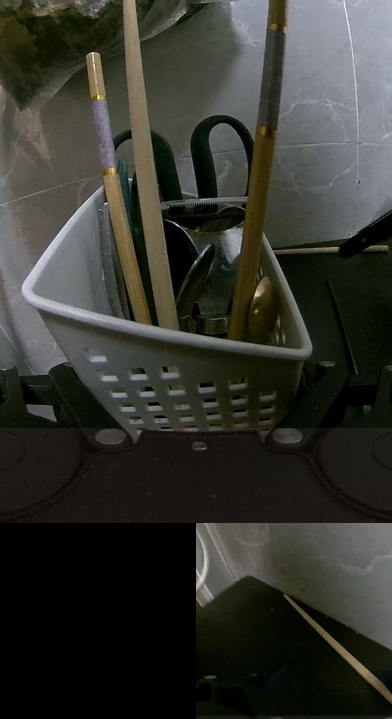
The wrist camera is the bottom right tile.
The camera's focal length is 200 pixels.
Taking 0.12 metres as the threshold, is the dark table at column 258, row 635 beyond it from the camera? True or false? True
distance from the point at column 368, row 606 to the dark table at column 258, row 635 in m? That's roughly 0.141 metres.
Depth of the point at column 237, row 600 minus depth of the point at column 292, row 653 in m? Estimated 0.125 metres.
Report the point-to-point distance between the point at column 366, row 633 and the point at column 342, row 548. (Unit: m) 0.085 metres
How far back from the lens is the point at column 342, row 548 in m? The point at column 342, row 548 sits about 0.136 metres away.
